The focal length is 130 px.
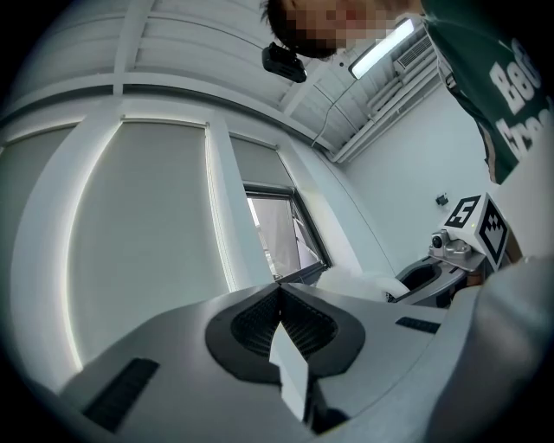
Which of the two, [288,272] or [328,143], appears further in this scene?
[328,143]

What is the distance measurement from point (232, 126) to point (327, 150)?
166.7 centimetres

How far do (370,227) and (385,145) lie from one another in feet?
5.047

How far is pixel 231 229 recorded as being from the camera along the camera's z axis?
494 millimetres

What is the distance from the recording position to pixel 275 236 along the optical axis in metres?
1.161

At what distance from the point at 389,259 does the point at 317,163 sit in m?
1.574

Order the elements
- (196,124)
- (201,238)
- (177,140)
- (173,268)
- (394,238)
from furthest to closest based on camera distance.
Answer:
(394,238), (196,124), (177,140), (201,238), (173,268)

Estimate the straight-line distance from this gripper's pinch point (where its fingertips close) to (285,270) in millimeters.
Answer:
1037

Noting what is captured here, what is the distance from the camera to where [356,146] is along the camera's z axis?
1.862 m

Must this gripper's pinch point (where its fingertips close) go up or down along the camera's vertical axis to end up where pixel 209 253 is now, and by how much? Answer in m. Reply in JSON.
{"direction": "down", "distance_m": 0.093}

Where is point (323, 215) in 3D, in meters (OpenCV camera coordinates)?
(0.394, -0.050, 1.102)

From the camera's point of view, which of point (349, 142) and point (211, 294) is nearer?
point (211, 294)

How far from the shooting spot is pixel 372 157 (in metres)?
1.855

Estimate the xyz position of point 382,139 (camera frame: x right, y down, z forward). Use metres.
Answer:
(1.816, -1.434, 1.696)

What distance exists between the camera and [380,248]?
1.347m

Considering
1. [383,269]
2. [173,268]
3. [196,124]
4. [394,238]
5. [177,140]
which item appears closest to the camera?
[173,268]

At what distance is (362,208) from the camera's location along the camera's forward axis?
5.342 ft

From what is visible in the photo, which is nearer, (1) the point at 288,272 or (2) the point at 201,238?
(2) the point at 201,238

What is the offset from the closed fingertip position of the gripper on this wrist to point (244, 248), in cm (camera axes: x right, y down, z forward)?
(-12.8, 4.4, 34.5)

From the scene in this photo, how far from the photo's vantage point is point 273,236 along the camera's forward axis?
1.147 metres

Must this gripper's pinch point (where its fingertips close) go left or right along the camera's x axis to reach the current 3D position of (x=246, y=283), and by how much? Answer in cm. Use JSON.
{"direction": "left", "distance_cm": 12.0}

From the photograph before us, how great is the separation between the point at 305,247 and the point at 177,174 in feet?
3.705

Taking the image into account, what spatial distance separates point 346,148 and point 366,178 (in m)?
0.625

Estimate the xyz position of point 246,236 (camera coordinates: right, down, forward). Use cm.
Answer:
(-12.0, 5.7, 48.3)

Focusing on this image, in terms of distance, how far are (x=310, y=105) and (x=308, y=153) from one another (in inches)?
26.21

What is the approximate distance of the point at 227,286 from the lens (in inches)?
20.39

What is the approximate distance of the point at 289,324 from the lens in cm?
8.8
